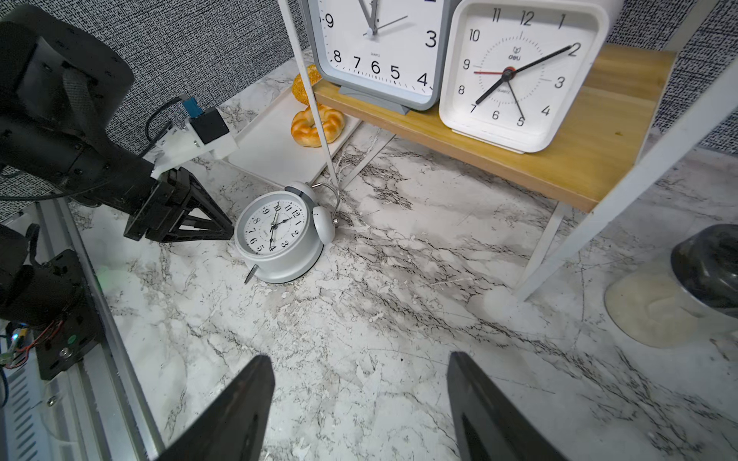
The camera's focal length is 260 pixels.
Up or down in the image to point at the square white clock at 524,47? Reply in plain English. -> To aim directly at the square white clock at 524,47, the end effector must shift, in its own camera frame, up.
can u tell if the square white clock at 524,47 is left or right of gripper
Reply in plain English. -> With the gripper as reference, the square white clock at 524,47 sits to the right.
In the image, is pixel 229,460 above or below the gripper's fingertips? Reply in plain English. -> In the image, pixel 229,460 is below the gripper's fingertips.
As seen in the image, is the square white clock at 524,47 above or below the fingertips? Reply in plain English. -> In the image, the square white clock at 524,47 is above the fingertips.
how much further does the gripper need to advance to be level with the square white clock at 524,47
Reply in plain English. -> In the pointing direction, the distance still to close between the jaws and the square white clock at 524,47 is 13.3 cm.
